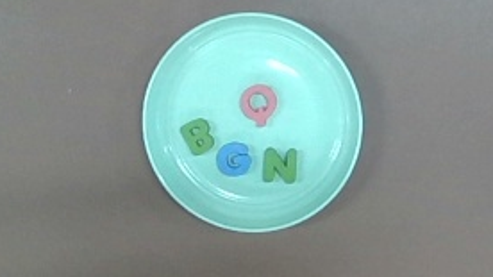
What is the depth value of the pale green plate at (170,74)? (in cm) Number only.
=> 62.6
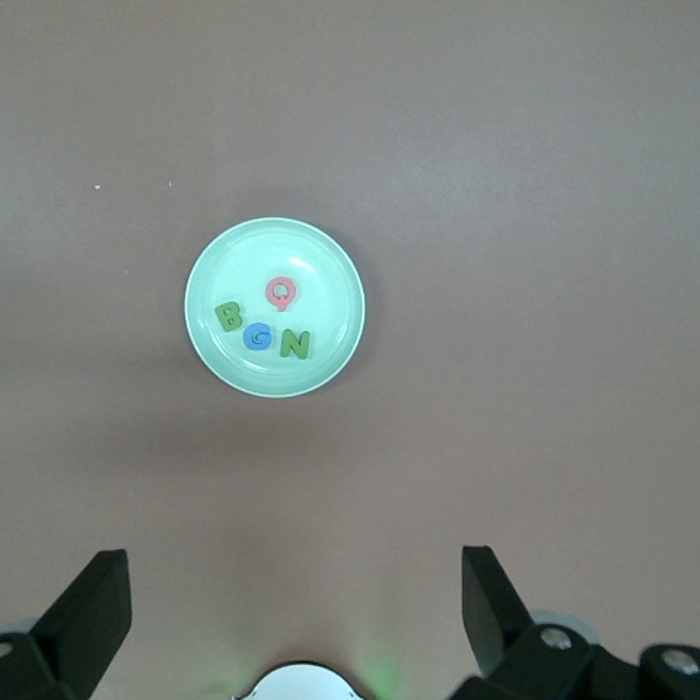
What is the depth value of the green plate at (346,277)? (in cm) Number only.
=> 62.3
